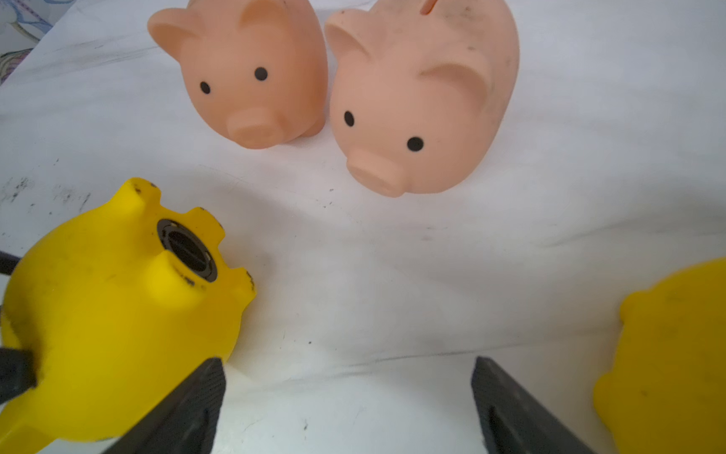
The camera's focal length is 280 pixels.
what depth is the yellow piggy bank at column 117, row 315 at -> The camera is 4.4 inches from the yellow piggy bank at column 117, row 315.
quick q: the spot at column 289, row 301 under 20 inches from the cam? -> Yes.
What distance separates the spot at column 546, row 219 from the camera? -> The depth is 7.6 inches.
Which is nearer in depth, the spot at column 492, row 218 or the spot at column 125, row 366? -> The spot at column 125, row 366, by the look of it.
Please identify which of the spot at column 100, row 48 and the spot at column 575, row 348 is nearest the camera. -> The spot at column 575, row 348 is nearer the lens.
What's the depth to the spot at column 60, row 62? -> I'd say 13.0 inches.
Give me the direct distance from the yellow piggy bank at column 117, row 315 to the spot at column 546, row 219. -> It's about 9.4 inches.
